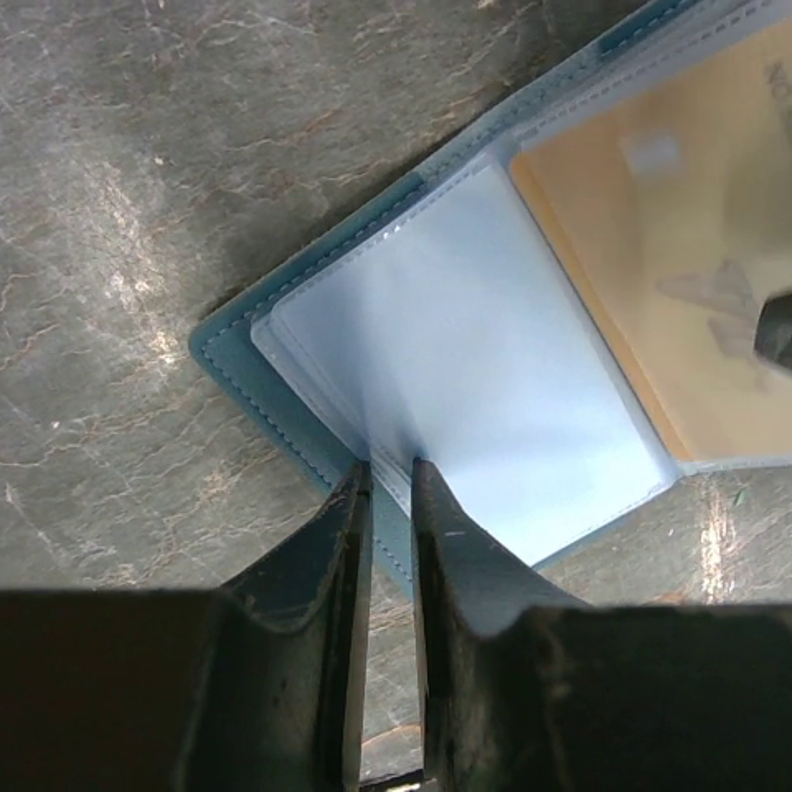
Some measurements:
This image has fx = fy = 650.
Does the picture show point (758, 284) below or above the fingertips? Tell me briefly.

In the picture, point (758, 284) is above the fingertips.

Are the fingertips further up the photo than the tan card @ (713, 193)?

No.

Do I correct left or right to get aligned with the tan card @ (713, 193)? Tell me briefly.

From what I can see, right.

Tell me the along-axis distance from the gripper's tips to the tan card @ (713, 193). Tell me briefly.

Approximately 0.9in.

